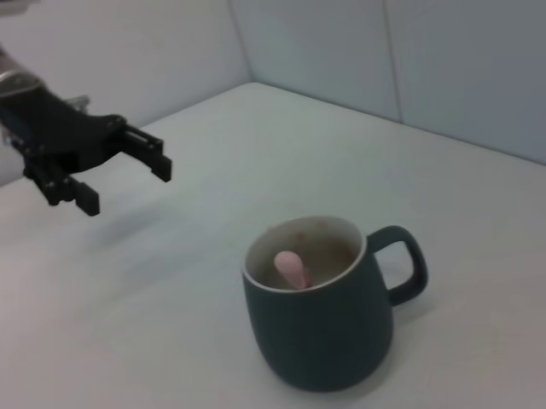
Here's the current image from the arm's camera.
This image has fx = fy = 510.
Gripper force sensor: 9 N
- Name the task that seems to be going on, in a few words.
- Possibly putting a pink object in a mug or taking it out
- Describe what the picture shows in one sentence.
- A dark green mug with a small pink object inside stands on a white surface, with a black robotic gripper at the upper left and pale panels behind.
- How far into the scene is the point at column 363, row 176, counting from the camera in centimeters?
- 57.1 cm
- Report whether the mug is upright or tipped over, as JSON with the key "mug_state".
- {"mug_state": "upright"}
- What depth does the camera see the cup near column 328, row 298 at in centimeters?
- 31.6 cm
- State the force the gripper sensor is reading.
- The gripper force sensor reads 9 N.
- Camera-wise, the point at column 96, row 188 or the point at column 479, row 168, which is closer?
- the point at column 479, row 168
